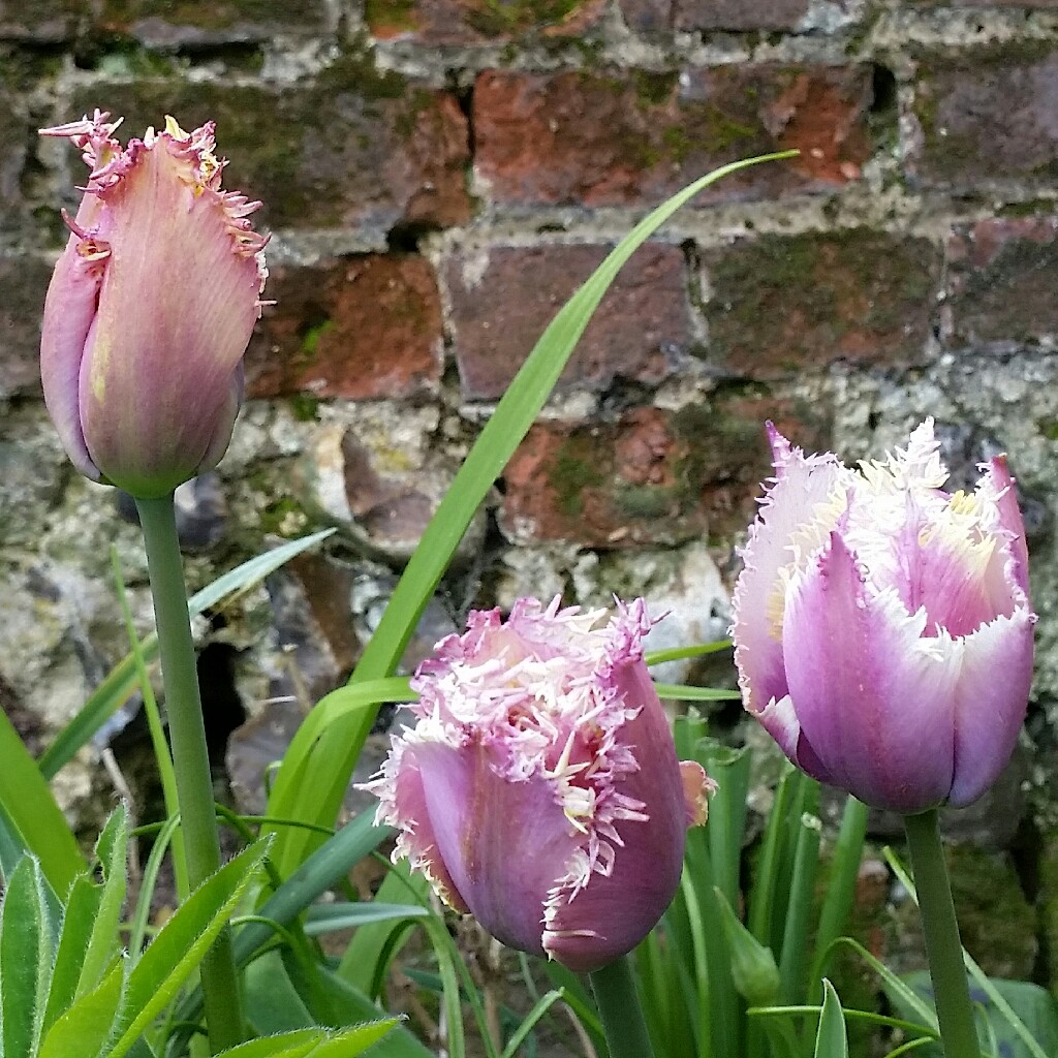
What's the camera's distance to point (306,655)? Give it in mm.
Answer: about 595 millimeters
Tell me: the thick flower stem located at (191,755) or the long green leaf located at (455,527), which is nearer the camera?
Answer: the thick flower stem
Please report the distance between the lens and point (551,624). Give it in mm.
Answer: about 295 millimeters
